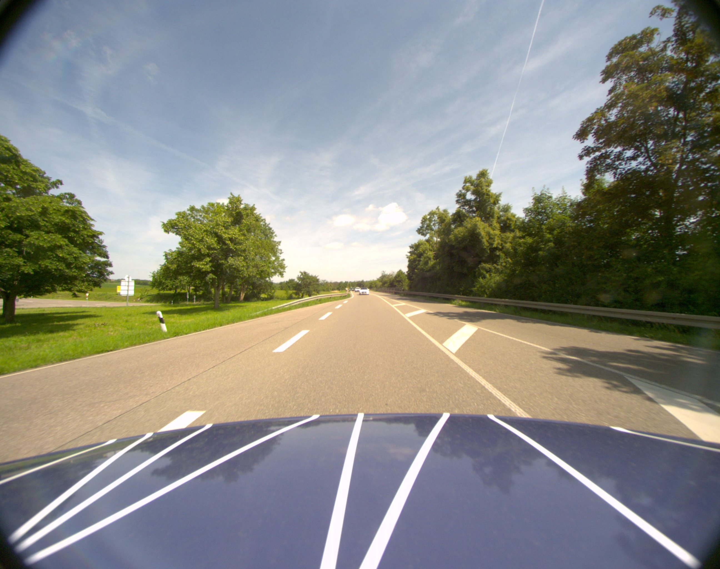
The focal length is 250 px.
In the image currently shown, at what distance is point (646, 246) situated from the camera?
9.99m

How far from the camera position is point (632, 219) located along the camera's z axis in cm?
985

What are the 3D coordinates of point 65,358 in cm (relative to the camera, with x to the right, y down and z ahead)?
(-763, 182, 651)

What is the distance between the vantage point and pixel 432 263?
34.0m

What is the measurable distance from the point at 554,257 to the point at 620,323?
4.99 metres

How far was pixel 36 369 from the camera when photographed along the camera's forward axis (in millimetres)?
5920

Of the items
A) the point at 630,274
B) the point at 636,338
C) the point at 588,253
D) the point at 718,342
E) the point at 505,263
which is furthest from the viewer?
the point at 505,263

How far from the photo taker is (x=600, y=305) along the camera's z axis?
11.1 meters

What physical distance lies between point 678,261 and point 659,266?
0.50 metres

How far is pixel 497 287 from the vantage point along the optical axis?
830 inches

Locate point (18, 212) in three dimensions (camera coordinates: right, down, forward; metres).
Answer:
(-14.74, -3.19, 10.85)

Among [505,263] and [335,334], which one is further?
[505,263]

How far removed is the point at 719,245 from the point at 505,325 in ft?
21.0

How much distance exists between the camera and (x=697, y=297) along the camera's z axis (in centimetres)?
809

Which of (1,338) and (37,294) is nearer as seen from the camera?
(1,338)

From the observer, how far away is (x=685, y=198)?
8.53 metres

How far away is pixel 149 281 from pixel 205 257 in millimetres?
60937

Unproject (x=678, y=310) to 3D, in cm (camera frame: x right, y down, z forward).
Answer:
(1086, 79, 867)

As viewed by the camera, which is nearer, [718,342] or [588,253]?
[718,342]

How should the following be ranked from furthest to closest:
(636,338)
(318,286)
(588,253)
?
1. (318,286)
2. (588,253)
3. (636,338)

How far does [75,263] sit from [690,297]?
25.5 meters

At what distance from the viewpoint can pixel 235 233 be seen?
23286 mm

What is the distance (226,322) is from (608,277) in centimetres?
1706
